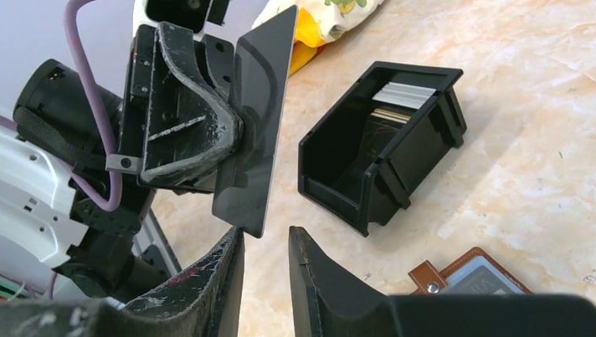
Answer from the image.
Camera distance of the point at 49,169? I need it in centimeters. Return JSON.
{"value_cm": 30}
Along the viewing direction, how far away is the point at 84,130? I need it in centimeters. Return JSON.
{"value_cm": 26}
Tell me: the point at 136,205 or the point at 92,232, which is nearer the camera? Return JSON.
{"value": "point at 136,205"}
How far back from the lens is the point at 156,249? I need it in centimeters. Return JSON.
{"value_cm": 58}
